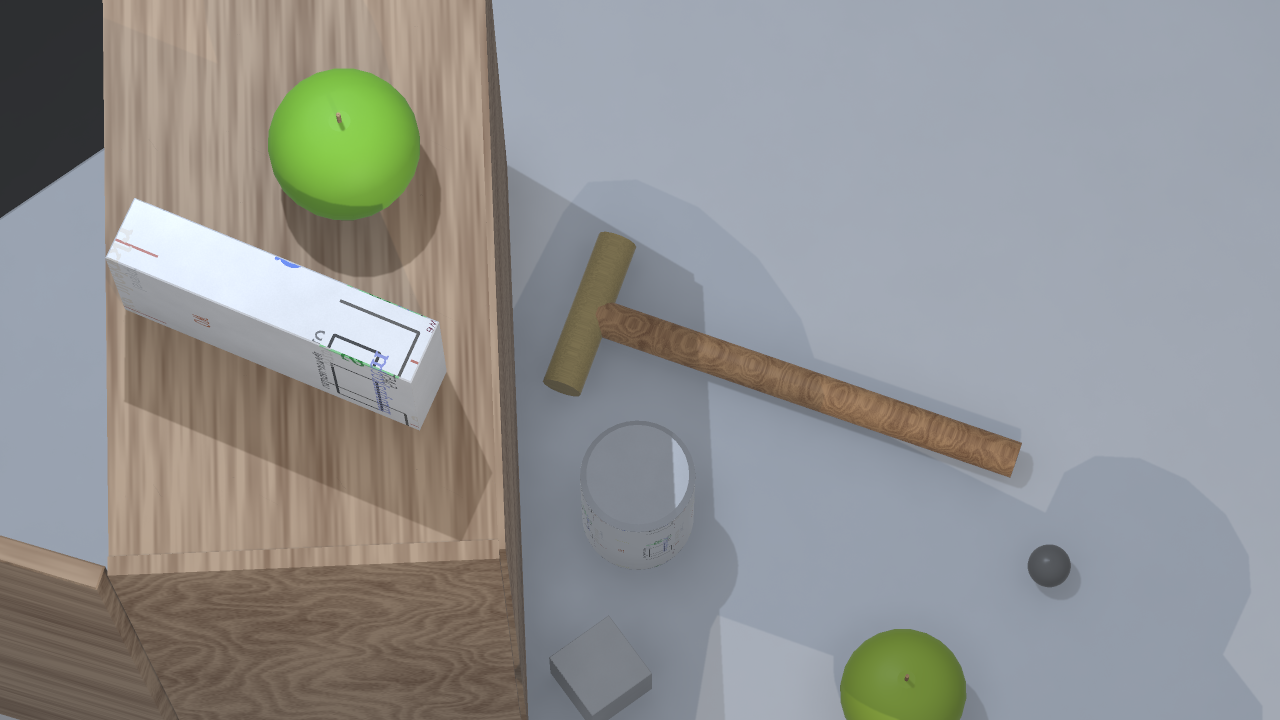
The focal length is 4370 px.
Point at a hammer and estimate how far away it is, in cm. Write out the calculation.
Location: (747, 368)
Edge pixels: (571, 306), (1011, 474)
Apparent size = sqrt((1011 - 571)^2 + (474 - 306)^2) = 471 px
Real size: about 31.4 cm
Depth = focal length * real size / apparent size = 4370 * 31.4 / 471 = 291.3 cm
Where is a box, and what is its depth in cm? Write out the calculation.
Location: (277, 313)
Edge pixels: (111, 245), (441, 381)
Apparent size = sqrt((441 - 111)^2 + (381 - 245)^2) = 357 px
Real size: about 19.4 cm
Depth = focal length * real size / apparent size = 4370 * 19.4 / 357 = 237.5 cm
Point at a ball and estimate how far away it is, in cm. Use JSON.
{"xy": [1049, 565], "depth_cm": 287.1}
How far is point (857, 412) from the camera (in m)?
2.906
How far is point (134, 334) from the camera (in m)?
2.415
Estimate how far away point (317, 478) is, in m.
2.391
